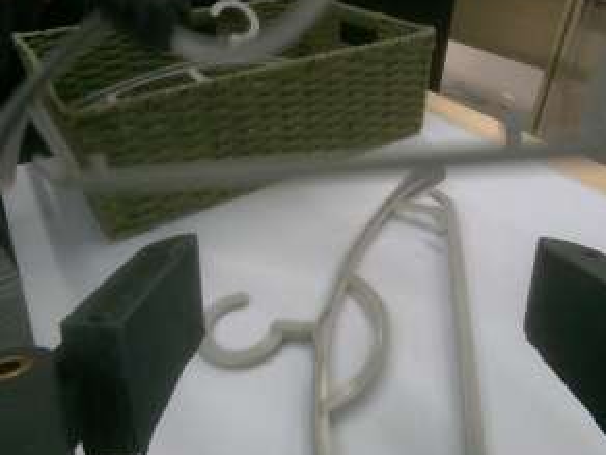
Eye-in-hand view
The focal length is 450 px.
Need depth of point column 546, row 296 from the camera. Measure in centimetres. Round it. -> Looks like 9 centimetres.
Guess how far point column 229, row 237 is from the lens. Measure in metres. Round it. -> That's 0.40 metres.
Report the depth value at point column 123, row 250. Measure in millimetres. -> Its depth is about 391 millimetres.
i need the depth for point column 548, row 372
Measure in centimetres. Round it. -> Close to 28 centimetres.
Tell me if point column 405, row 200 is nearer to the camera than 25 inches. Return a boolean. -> True
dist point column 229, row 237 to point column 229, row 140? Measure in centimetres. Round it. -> Around 9 centimetres.
